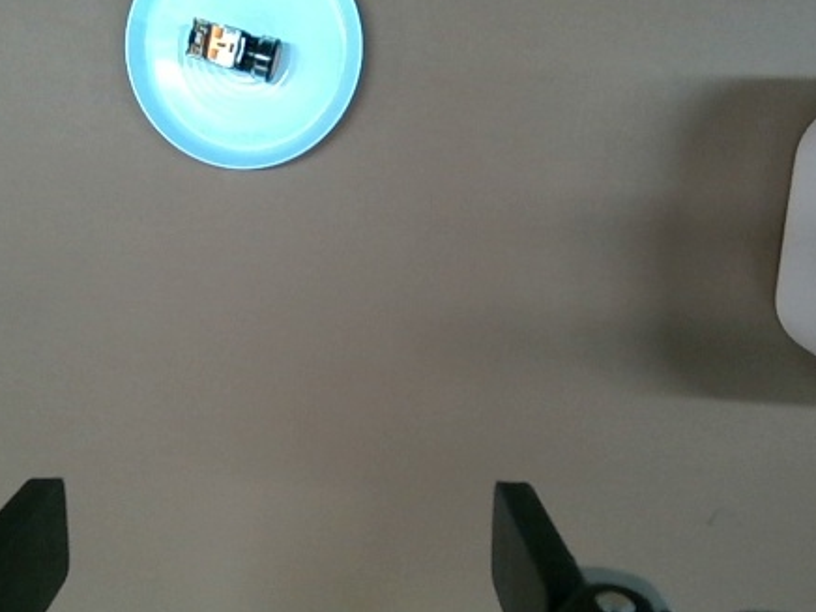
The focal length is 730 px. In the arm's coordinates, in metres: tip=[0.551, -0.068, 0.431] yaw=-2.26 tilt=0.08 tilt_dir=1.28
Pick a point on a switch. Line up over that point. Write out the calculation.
Switch: at (236, 53)
Where the gripper would land: (353, 259)
Error right in the picture ≈ -0.082 m
Error up in the picture ≈ 0.161 m
Picture right, in the arm's axes = (cos(yaw), sin(yaw)) = (cos(-2.26), sin(-2.26)) = (-0.636, -0.772)
Picture up, in the arm's axes = (-sin(yaw), cos(yaw)) = (0.772, -0.636)
Move = error right × picture right + error up × picture up = -0.082 × (-0.636, -0.772) + 0.161 × (0.772, -0.636) = (0.176, -0.039) m
Goal = tip + move = (0.551, -0.068) + (0.176, -0.039) = (0.727, -0.107) m
Distance to move = √(0.176² + (-0.039)²) = 0.180 m
Lined up to begin with (within 0.02 m)? 0.180 ≥ 0.02, so no
